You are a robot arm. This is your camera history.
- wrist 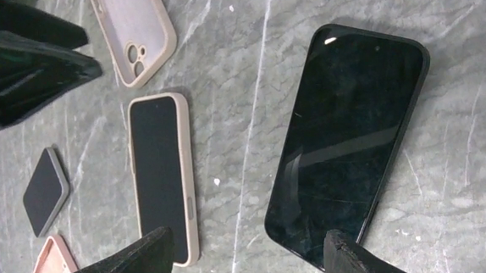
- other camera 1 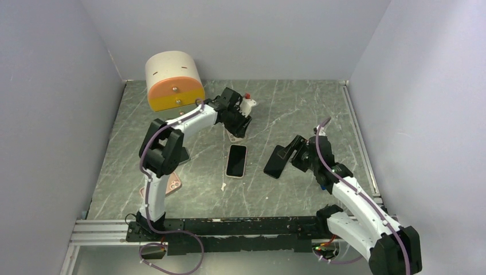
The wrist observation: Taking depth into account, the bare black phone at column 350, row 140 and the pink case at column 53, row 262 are 0.486 metres apart.
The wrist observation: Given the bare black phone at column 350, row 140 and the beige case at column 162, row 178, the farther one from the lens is the beige case.
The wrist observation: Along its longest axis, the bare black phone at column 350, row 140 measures 0.146 metres.
